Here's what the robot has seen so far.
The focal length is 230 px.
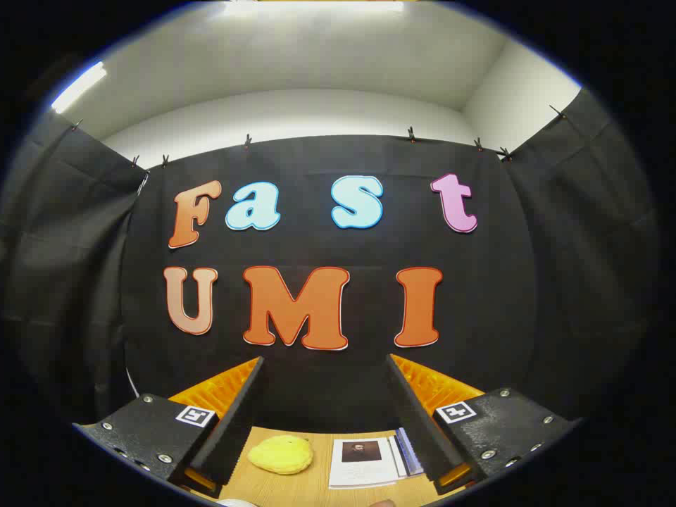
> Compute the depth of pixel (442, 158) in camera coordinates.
99.5cm.
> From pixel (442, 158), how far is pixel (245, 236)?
103.5cm.
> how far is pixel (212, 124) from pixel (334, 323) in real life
165.3cm.
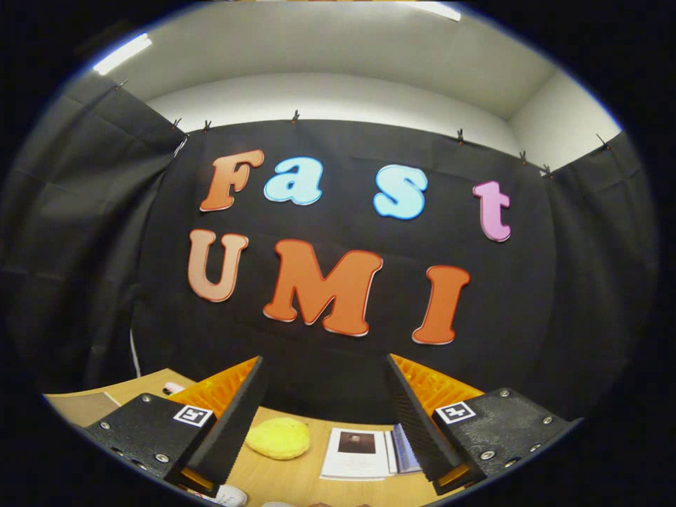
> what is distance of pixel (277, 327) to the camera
79.8cm.
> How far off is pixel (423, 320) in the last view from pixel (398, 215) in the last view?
46.3cm.
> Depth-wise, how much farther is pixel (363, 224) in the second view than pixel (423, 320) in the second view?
11.5cm.
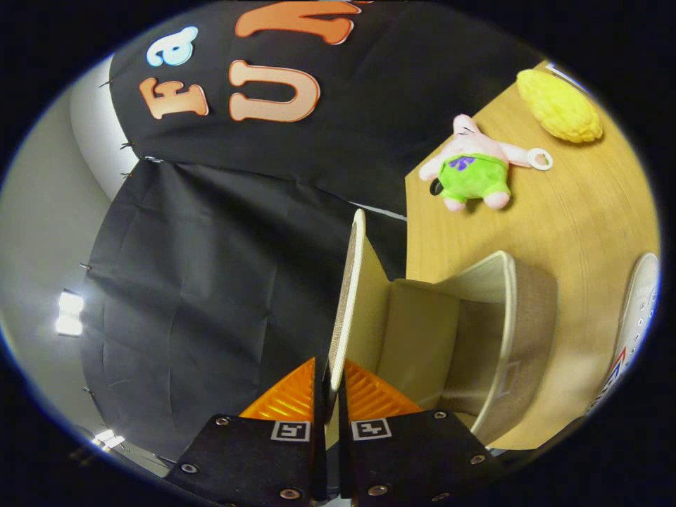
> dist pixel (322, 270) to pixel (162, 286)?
73.2cm.
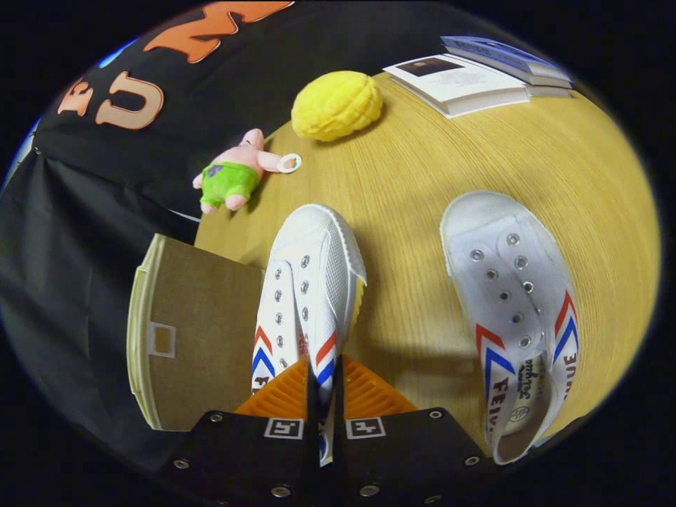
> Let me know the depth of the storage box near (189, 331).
20.9cm.
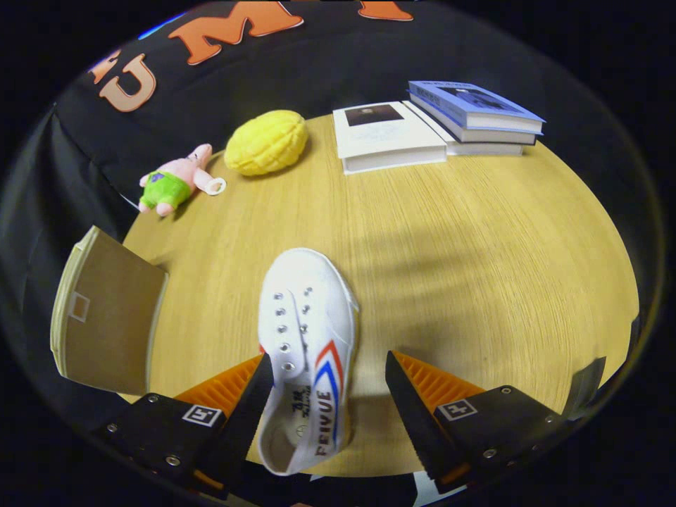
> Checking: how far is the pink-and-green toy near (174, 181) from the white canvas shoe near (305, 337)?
49.5cm.
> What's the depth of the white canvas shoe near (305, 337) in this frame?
17.6cm.
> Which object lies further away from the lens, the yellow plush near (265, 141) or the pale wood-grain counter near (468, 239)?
The yellow plush.
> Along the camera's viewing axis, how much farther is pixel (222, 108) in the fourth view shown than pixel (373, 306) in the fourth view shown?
28.8cm.
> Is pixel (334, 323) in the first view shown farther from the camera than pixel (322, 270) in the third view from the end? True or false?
False.
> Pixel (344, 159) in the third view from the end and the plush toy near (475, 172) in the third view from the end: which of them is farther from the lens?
Pixel (344, 159) in the third view from the end.
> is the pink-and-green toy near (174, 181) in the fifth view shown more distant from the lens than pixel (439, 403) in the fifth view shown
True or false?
True.
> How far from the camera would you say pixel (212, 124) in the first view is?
120.9cm.
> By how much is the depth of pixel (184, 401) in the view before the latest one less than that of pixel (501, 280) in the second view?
60.4cm.
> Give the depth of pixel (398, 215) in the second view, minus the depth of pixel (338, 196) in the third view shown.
-26.6cm.
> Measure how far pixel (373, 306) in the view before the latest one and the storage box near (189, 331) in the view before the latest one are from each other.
21.1cm.
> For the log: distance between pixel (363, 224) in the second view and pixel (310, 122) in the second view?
75.6cm.
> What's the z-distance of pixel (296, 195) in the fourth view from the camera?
38.1cm.
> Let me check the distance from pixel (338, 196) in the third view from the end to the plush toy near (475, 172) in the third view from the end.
84.6cm.
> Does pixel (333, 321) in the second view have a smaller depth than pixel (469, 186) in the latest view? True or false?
False.
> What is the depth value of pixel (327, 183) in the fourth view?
34.3cm.
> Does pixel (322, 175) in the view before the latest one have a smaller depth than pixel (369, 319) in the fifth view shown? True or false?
False.
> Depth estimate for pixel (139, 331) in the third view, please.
70.0cm.
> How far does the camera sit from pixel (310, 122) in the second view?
106.2cm.
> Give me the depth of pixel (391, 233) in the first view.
87.1cm.
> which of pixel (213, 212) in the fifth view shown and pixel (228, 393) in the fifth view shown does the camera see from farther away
Pixel (213, 212) in the fifth view shown.
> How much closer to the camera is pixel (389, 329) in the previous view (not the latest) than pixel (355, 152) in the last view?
9.7cm.
